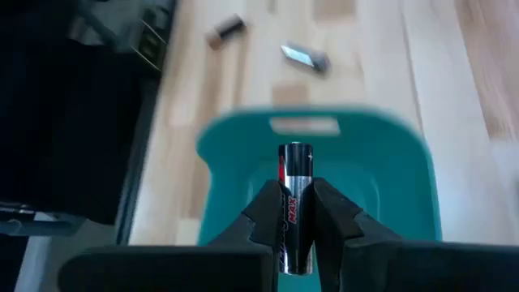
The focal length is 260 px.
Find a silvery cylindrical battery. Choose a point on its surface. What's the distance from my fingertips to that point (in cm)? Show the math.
Where the fingertips would meet: pixel (288, 192), depth ~ 10.9 cm
Silvery cylindrical battery: pixel (296, 152), depth ~ 9.9 cm
Ahead = object depth - fingertip depth = 9.9 - 10.9 = -1.0 cm
Right of the fingertips ~ 0.2 cm
Down from the fingertips ~ -1.7 cm
Straight-line distance = sqrt(ahead**2 + right**2 + down**2) = sqrt((-1.0)**2 + 0.2**2 + (-1.7)**2) = 2.0 cm
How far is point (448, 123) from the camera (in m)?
0.213
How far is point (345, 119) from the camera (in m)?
0.162
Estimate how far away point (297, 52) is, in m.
0.272
